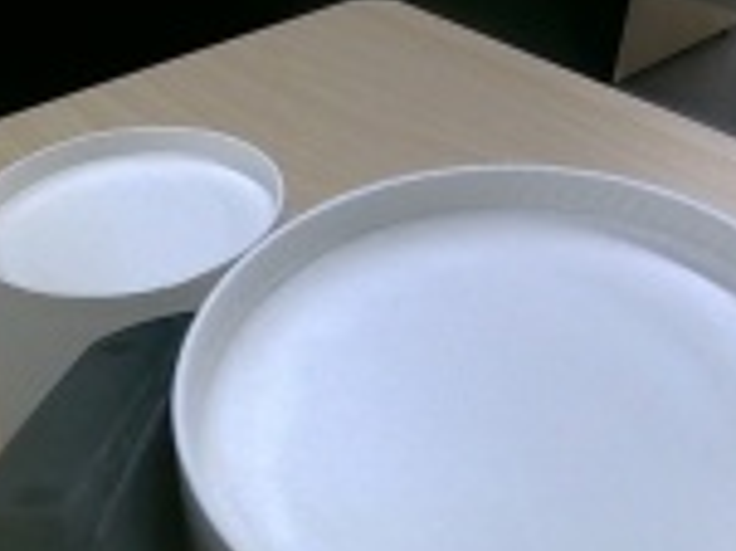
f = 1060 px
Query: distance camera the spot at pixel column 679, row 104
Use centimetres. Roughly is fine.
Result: It's 191 cm away.
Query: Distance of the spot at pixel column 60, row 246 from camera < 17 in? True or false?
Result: True
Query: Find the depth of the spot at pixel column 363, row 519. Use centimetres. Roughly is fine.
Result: Somewhere near 8 cm.
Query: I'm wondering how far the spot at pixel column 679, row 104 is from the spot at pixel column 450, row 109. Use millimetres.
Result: ~1487 mm
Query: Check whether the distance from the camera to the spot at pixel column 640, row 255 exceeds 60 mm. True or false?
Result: True
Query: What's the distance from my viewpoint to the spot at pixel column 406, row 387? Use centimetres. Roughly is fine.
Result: Approximately 9 cm.
